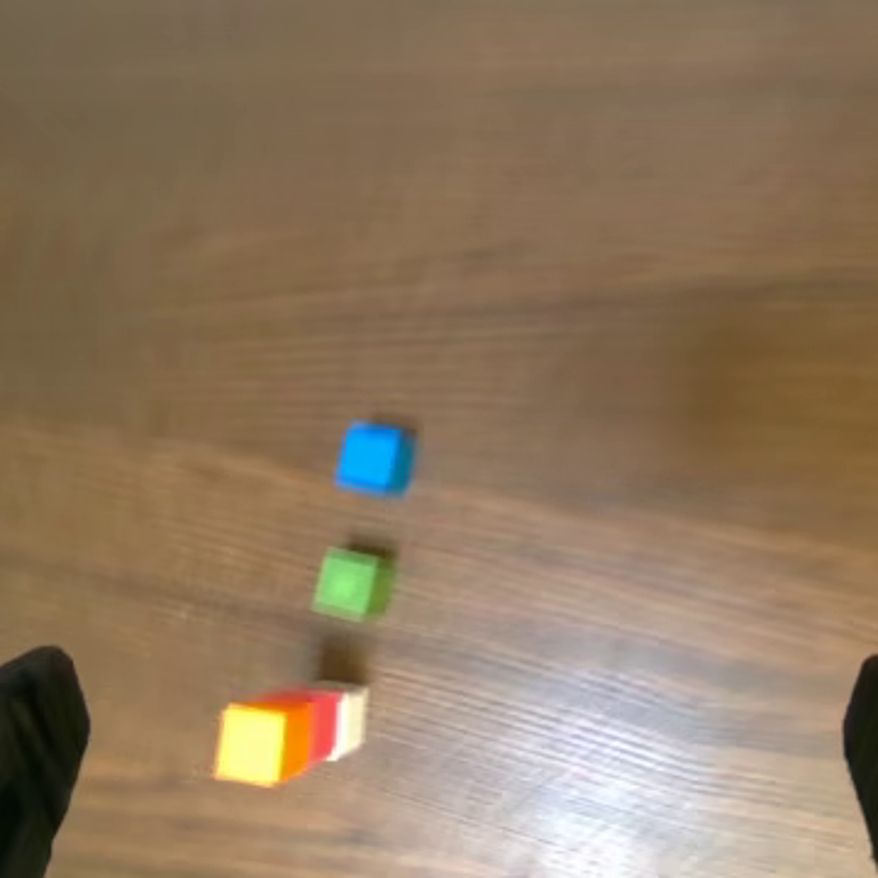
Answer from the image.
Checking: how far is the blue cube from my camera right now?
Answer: 14.7 inches
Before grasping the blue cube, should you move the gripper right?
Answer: no
